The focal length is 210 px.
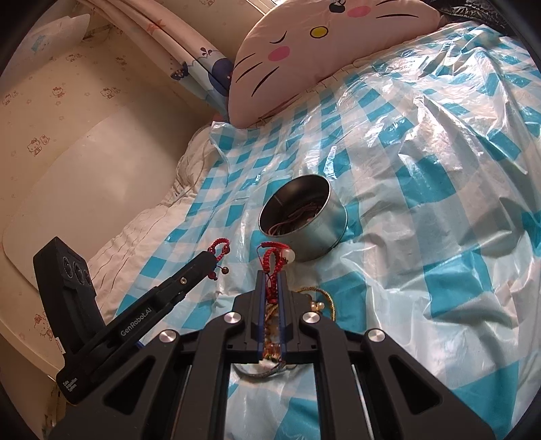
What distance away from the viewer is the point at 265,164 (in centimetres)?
55.2

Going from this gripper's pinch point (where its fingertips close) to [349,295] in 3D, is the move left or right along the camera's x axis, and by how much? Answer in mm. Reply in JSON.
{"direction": "right", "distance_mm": 66}

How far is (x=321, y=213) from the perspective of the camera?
0.663 feet

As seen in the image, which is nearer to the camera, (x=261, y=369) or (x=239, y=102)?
(x=261, y=369)

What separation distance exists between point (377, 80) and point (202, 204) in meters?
0.615

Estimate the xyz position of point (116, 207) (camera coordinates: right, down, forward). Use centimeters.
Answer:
(-65.5, -8.1, 69.8)

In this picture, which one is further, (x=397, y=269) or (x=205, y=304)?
(x=205, y=304)

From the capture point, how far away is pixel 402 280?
0.465ft

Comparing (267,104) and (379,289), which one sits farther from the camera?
(267,104)

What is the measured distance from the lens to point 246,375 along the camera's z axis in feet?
0.508

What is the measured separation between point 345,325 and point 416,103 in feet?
1.012

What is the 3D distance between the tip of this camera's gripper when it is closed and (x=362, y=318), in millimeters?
79

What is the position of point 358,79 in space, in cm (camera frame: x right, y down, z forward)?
(27.0, -45.7, 48.5)

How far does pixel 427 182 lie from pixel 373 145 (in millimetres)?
118

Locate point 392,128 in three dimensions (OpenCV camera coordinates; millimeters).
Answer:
(174, -142, 239)

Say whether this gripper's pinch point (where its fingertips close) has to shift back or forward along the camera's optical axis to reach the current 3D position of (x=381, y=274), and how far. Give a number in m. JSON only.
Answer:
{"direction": "forward", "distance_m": 0.028}

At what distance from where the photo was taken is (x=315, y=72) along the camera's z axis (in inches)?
25.91

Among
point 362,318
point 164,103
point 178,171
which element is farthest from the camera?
point 164,103

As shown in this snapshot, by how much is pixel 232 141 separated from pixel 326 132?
18.65 inches

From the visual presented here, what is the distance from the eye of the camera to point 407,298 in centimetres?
12.6

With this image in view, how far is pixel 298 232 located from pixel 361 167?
0.138 metres

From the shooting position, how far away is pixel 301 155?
38.9 centimetres

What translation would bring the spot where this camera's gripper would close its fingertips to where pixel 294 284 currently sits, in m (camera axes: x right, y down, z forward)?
(0.024, 0.026, 0.092)

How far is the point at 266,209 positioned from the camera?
0.897 ft

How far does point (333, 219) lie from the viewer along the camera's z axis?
0.214m

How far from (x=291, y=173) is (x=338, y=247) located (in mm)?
199

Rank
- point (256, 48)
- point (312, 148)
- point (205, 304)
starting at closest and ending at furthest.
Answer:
1. point (205, 304)
2. point (312, 148)
3. point (256, 48)
